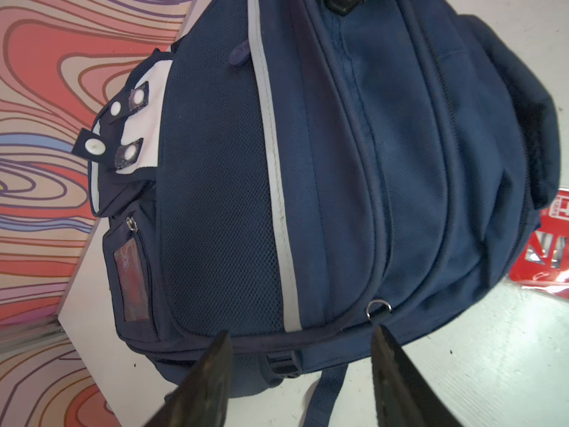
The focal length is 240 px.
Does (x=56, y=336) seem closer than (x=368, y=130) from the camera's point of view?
No

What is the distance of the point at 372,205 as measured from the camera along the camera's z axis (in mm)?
111

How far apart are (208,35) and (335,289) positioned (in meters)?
0.20

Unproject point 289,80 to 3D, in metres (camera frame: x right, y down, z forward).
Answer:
(0.003, -0.073, 0.139)

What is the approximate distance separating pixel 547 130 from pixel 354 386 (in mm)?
254

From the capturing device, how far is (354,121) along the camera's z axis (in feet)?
0.38

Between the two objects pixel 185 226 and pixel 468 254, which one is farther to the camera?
pixel 185 226

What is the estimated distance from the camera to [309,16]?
0.14 m

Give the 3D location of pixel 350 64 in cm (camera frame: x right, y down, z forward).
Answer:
(3.6, -7.6, 12.8)

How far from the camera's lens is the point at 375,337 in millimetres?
89

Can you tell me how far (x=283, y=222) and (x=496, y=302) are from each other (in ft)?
0.70

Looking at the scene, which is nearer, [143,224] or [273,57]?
[273,57]

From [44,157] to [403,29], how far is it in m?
0.50

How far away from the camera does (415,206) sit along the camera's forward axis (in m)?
0.11

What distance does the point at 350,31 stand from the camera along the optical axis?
13.2 centimetres

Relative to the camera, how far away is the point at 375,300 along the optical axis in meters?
0.12

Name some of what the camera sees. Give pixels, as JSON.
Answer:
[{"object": "small metal ring", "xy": [378, 306]}]

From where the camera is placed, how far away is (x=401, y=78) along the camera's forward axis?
0.385ft
